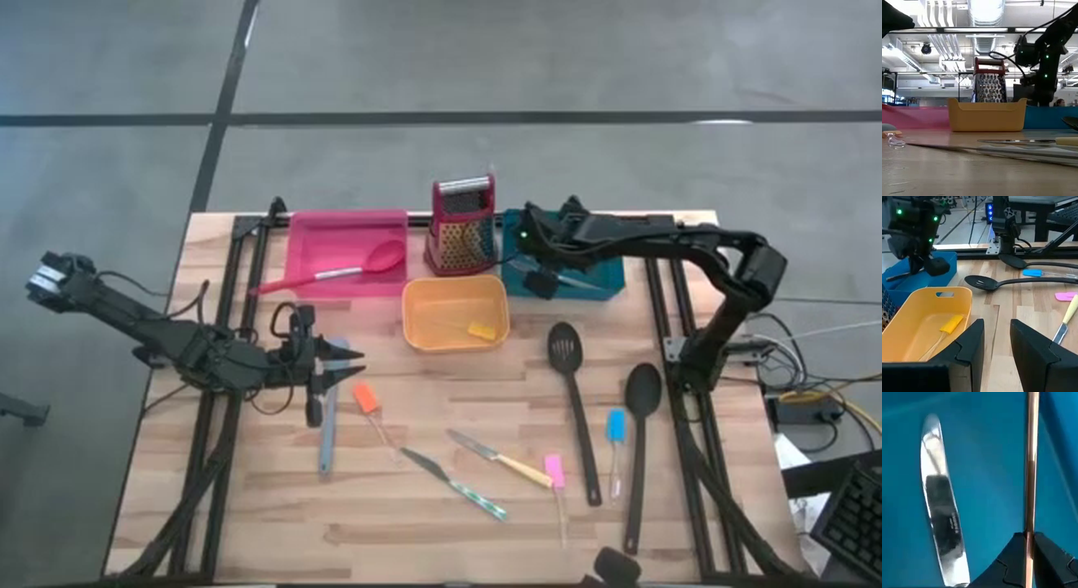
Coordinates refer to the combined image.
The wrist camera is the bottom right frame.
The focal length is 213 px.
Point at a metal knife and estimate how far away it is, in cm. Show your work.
Location: (940, 506)
Edges: (926, 504), (954, 498)
Size in pixels = sqrt((954 - 926)**2 + (504 - 498)**2) = 29 px
Real size ~ 1.9 cm
Distance = focal length * real size / size in pixels = 213 * 1.9 / 29 = 14.0 cm
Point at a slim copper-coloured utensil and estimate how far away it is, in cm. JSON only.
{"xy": [1030, 519], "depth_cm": 9.9}
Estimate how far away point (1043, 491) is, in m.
0.182
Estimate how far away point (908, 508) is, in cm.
13.5
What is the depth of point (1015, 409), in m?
0.164
